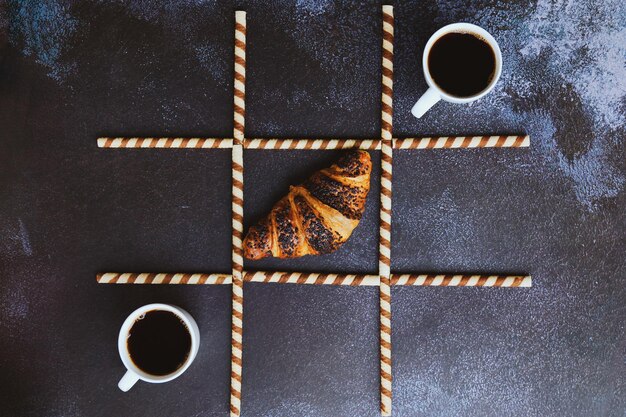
Operator: What is the true 3D distance from the white coffee cup at column 435, row 88 to the croissant at column 314, row 212?
A. 333 millimetres B. 225 millimetres C. 152 millimetres
Robot: C
Operator: Depth reading at the croissant at column 314, row 212?
A. 621 millimetres B. 294 millimetres
Robot: A
Operator: What's the camera's distance to the white coffee cup at column 435, row 88?
A. 1374 millimetres B. 597 millimetres C. 393 millimetres D. 905 millimetres
Robot: B
